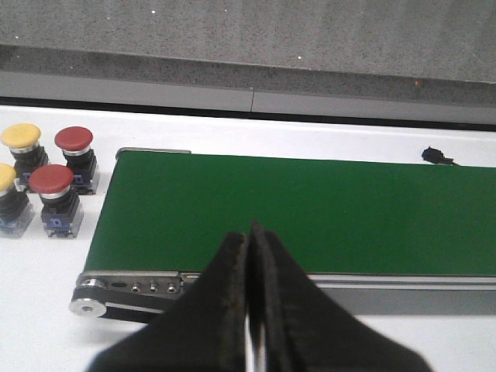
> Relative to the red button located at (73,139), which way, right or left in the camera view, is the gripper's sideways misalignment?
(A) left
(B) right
B
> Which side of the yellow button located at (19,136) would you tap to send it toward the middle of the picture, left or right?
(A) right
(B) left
B
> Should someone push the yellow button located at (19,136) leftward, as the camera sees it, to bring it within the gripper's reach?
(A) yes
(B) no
B
